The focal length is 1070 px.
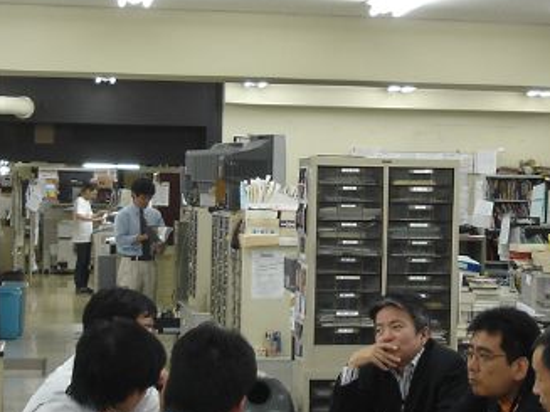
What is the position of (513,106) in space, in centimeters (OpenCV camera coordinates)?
(278, -115, 1238)

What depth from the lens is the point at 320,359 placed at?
18.9 ft

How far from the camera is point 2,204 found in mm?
16835

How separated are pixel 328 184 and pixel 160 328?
2.91m

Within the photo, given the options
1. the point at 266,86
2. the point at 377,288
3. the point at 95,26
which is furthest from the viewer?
the point at 266,86

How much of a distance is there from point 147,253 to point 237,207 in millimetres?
3754

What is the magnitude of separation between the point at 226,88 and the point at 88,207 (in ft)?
17.9

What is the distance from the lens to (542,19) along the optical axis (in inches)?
320

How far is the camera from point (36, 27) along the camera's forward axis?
8100 millimetres

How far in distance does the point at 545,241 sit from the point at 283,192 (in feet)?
19.4

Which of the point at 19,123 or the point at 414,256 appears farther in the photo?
the point at 19,123

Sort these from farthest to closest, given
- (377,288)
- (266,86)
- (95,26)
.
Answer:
(266,86), (95,26), (377,288)

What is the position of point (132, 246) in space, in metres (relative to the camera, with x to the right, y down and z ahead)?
(-1.45, 0.41, 11.06)

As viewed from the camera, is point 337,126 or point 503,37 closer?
point 503,37

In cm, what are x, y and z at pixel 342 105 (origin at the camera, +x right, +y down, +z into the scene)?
(77, -114, 1217)

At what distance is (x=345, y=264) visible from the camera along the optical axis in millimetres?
5826

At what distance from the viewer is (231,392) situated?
97.2 inches

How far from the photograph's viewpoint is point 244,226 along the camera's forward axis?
6718 mm

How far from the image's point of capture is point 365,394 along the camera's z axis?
13.8 feet

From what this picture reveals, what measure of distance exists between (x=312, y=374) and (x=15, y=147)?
7568 millimetres

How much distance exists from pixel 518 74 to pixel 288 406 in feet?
14.4

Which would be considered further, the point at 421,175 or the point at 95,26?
the point at 95,26

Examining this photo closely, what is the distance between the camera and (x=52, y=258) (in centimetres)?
2010
